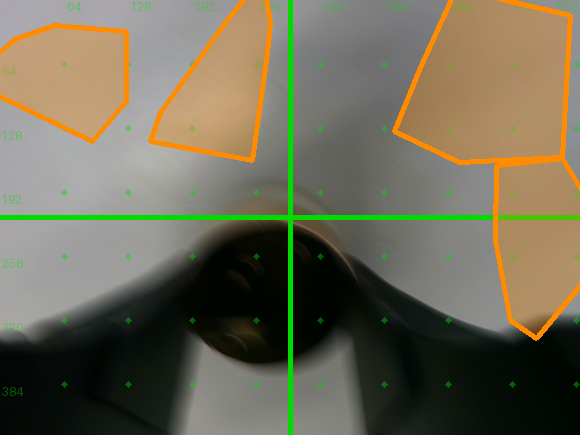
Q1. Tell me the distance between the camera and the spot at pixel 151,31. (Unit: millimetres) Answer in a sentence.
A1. The range from the camera to the spot at pixel 151,31 is 124 millimeters.

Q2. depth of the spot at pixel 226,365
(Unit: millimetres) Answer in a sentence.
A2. The spot at pixel 226,365 has a depth from the camera of 176 millimeters.

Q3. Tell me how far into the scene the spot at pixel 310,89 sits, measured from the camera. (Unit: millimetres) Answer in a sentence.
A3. In this image, the depth of the spot at pixel 310,89 is roughly 131 millimeters.

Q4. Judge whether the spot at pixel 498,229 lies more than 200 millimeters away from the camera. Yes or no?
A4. no

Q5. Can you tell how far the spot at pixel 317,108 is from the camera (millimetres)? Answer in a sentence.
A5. The spot at pixel 317,108 sits 133 millimeters from the camera.

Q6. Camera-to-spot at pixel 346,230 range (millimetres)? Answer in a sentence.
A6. The spot at pixel 346,230 appears at a camera distance of 151 millimeters.

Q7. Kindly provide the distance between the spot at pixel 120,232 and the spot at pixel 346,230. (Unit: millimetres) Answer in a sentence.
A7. The spot at pixel 120,232 and the spot at pixel 346,230 sit about 96 millimeters from each other.

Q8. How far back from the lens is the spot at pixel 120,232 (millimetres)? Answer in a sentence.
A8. As far as I can tell, the spot at pixel 120,232 is 151 millimeters from the camera.

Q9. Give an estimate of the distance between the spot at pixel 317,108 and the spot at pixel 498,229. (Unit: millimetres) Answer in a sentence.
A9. A string stretched from the spot at pixel 317,108 to the spot at pixel 498,229 would measure 93 millimeters.

